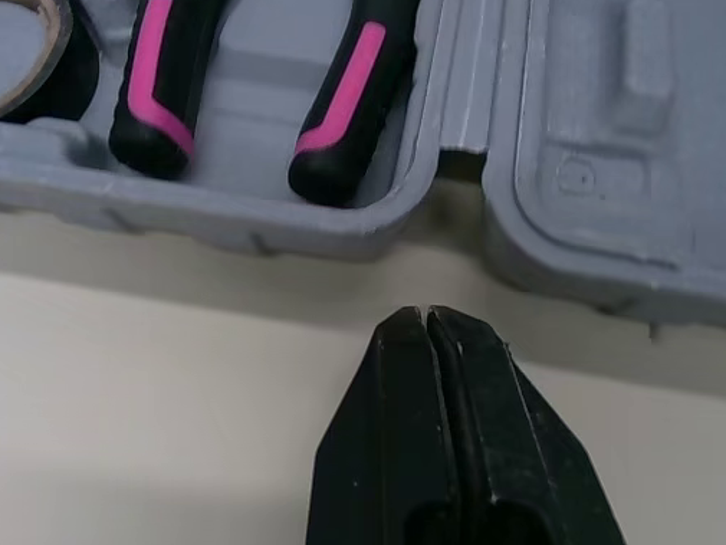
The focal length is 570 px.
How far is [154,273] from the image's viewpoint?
0.355ft

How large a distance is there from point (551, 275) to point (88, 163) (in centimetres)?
8.1

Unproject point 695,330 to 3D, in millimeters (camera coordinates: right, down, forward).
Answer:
(62, 11, 103)

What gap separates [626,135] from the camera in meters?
0.108

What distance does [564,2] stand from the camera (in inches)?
4.69

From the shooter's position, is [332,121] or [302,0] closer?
[332,121]

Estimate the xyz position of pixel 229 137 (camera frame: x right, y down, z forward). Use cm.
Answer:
(-2.6, -2.7, 11.1)

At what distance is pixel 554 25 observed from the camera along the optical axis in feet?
0.379

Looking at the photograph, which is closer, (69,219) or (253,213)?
(253,213)

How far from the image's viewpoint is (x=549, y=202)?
0.346 feet

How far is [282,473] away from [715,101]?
111 mm

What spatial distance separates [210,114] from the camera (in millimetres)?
113

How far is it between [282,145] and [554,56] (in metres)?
0.058

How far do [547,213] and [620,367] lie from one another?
0.037 meters

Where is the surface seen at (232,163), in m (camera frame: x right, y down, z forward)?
(-0.025, -0.021, 0.110)

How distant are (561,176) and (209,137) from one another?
0.069 m

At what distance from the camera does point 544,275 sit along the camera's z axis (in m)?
0.087

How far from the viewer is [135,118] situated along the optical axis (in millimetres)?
97

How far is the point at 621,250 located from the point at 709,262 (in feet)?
0.107

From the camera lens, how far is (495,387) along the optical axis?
68 mm
